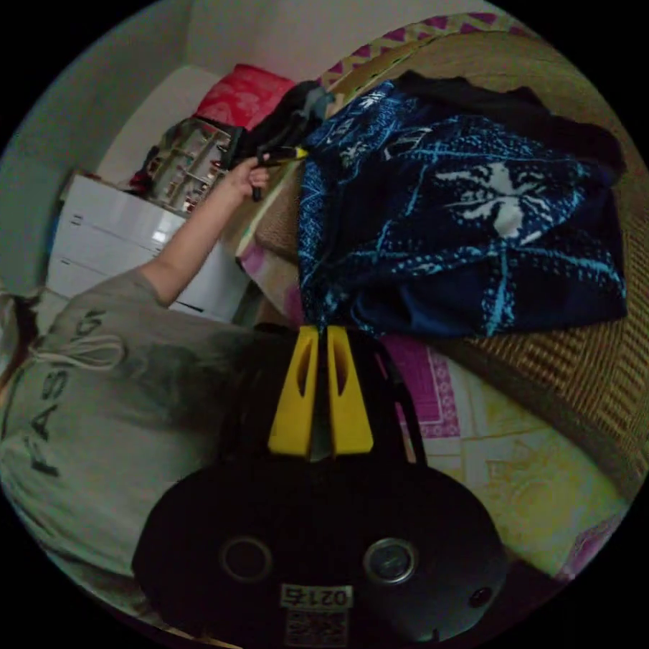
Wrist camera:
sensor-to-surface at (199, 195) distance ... 232 cm
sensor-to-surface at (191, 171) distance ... 206 cm
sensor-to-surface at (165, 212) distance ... 181 cm
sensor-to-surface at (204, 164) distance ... 209 cm
